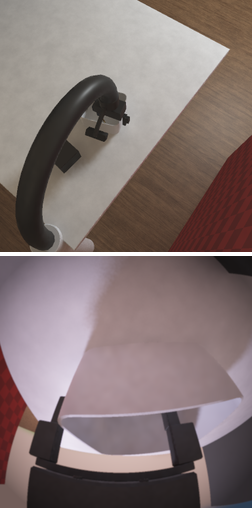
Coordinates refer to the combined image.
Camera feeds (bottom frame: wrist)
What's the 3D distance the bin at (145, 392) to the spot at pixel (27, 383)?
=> About 17.7 cm.
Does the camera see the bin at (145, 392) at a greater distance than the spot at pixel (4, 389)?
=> No.
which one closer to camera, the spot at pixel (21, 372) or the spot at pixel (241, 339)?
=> The spot at pixel (241, 339).
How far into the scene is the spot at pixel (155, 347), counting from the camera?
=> About 9.0 cm.
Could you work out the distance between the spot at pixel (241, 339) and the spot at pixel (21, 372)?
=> About 29.7 cm.
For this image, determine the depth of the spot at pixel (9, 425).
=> About 33.7 cm.
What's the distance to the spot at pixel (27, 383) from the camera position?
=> About 12.9 cm.
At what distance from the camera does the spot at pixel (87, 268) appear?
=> About 4.9 cm.
